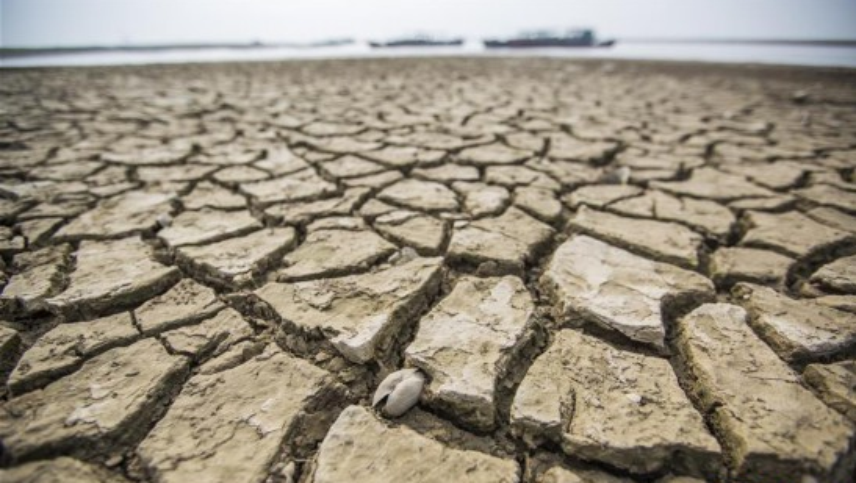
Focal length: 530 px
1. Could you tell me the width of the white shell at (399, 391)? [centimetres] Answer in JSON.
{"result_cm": 5}
